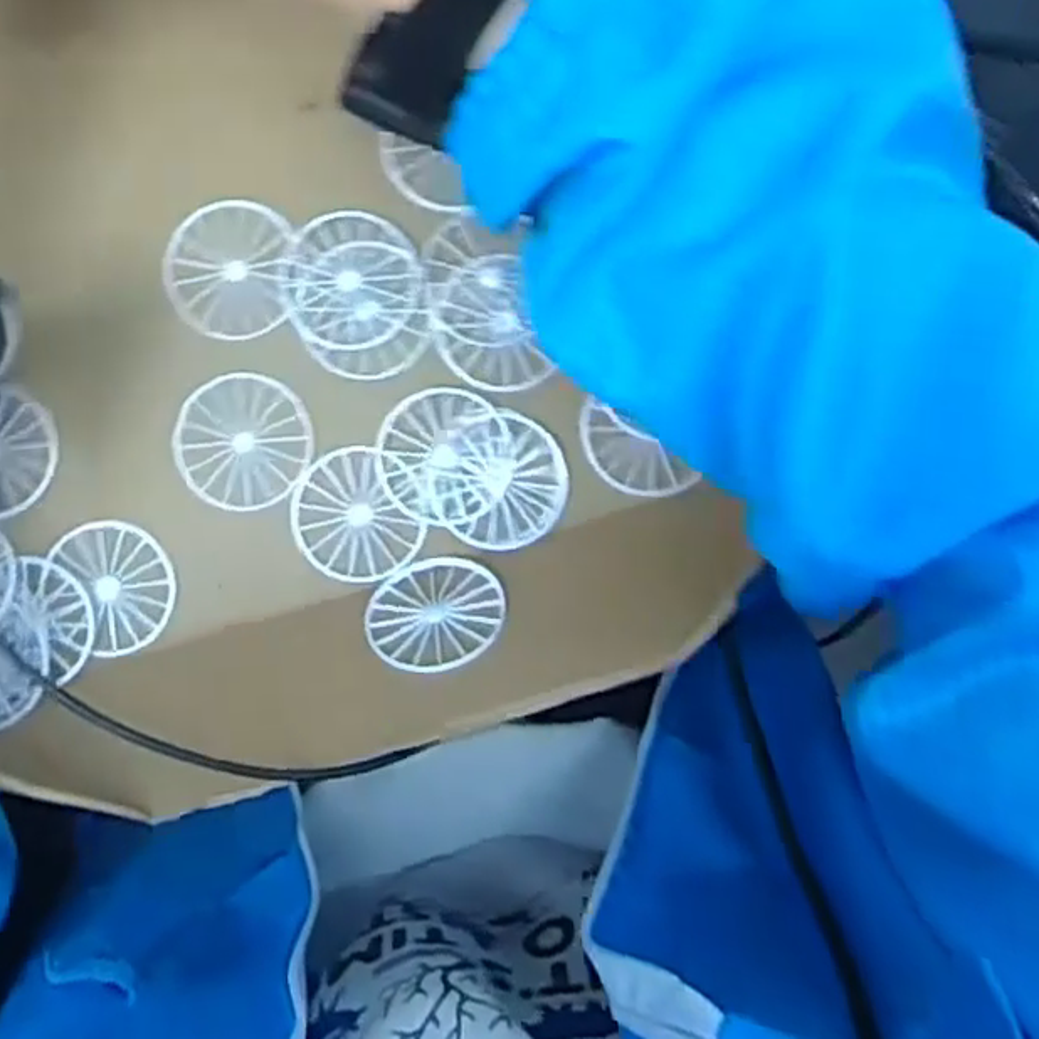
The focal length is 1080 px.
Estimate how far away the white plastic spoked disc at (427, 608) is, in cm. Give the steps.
Endpoints: (364, 615), (506, 615)
Physical span: about 5.2 cm
Apparent span = 506 - 364 = 142 px
Distance from the camera = focal length * physical span / apparent span = 1080 * 5.2 / 142 = 39.5 cm
